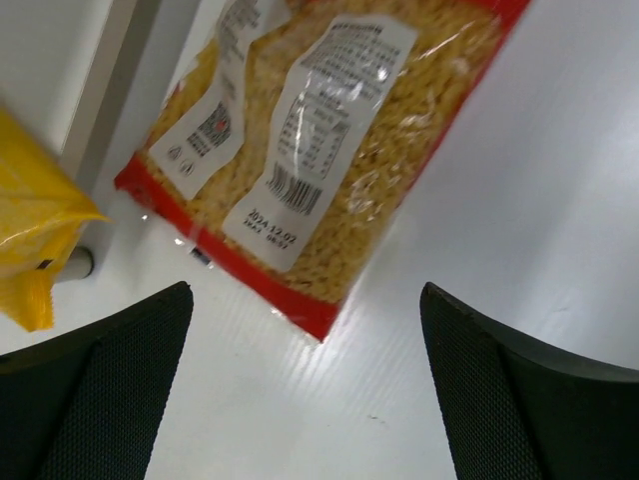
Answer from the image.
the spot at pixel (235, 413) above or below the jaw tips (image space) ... below
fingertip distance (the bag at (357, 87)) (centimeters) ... 10.1
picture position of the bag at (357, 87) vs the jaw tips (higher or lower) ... higher
